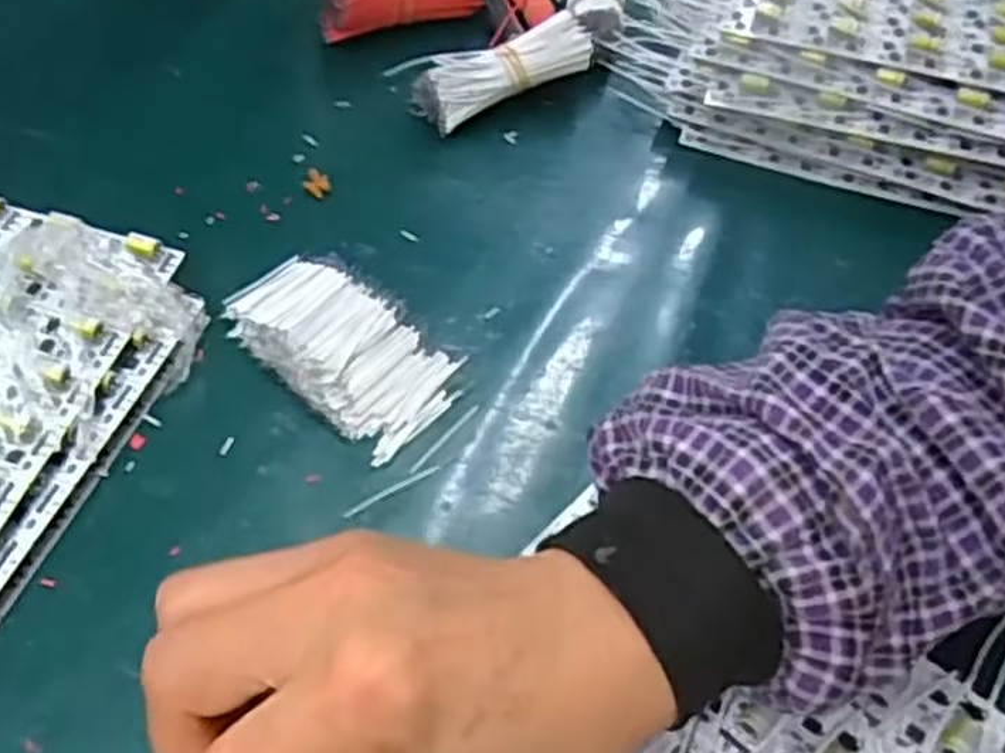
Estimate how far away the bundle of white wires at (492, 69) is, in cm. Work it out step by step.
Opposite edges: (416, 108), (586, 28)
Real size ≈ 9.5 cm
Size in the image = √((586 - 416)² + (108 - 28)²) = 188 px
Focal length ≈ 990 px
Distance from the camera = focal length × real size / size in the image = 990 × 9.5 / 188 = 50.0 cm
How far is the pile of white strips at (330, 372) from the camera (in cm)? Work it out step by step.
Opposite edges: (262, 277), (428, 427)
Real size ≈ 8.7 cm
Size in the image = √((428 - 262)² + (427 - 277)²) = 224 px
Distance from the camera = focal length × real size / size in the image = 990 × 8.7 / 224 = 38.5 cm
